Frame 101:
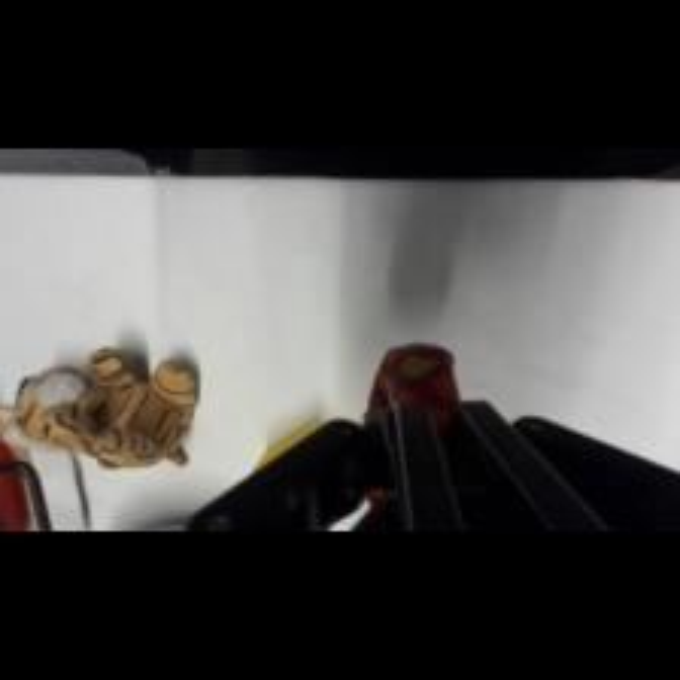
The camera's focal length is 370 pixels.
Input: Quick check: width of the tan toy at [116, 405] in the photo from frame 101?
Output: approx. 8.2 cm
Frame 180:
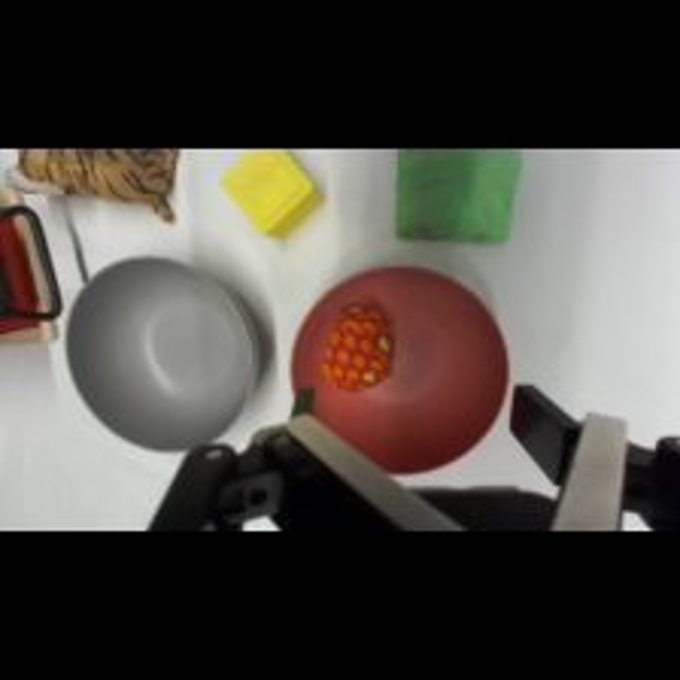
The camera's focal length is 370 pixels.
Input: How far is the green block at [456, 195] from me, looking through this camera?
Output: approx. 27.1 cm
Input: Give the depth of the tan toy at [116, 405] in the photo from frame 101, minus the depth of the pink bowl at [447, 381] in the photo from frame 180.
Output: -5.8 cm
